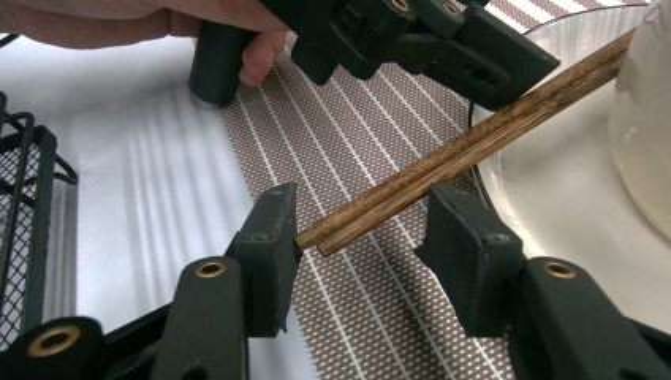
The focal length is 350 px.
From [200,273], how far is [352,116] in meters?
0.125

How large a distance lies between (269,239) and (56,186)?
151 mm

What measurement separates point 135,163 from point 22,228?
5.5cm

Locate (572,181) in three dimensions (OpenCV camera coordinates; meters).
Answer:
(0.093, -0.003, 0.133)

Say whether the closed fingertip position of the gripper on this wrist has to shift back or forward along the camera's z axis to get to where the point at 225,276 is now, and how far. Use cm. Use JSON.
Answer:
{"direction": "back", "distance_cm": 4.7}

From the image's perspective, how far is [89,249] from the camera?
14.2 centimetres

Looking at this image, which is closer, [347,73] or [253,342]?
[253,342]

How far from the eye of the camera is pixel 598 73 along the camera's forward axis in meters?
0.104

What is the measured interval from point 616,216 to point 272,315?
127mm

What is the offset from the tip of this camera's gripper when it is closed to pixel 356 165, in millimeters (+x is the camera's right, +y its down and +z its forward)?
(1, -17, 44)

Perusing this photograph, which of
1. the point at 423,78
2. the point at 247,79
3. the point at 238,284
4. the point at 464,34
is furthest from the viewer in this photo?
the point at 423,78

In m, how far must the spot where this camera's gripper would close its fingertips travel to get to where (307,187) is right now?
0.044

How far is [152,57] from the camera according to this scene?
0.216 m

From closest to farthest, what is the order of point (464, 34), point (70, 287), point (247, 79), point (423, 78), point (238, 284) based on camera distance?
point (238, 284), point (464, 34), point (70, 287), point (247, 79), point (423, 78)

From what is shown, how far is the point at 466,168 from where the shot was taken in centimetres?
9.6

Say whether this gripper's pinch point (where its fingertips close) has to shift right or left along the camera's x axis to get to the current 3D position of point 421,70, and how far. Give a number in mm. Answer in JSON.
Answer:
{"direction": "right", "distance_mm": 18}

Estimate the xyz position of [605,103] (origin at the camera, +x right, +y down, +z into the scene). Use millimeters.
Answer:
(123, -39, 155)

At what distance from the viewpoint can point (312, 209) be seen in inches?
5.68

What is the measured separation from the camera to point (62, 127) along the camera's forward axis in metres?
0.185

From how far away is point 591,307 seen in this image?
5.6 cm

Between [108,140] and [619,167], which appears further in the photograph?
[108,140]

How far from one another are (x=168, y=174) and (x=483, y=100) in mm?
137

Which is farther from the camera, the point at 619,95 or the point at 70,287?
the point at 70,287

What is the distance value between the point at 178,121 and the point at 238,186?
59 millimetres

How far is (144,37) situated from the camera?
0.534ft

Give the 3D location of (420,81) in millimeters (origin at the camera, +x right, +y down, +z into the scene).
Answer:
(46, -58, 185)

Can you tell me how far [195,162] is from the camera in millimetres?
164
